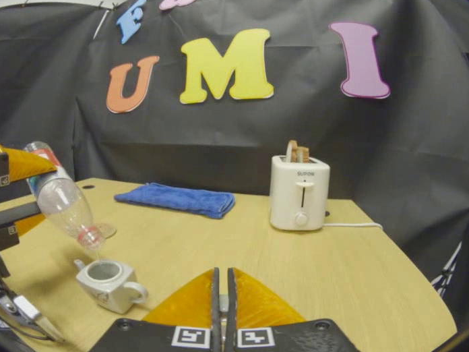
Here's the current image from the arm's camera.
Now determine: the folded blue cloth or the open white teapot, which is farther from the camera?
the folded blue cloth
Now determine: the table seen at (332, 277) or the white toaster, which is farther from the camera?
the white toaster
How broad is the white toaster? [mm]
125 mm
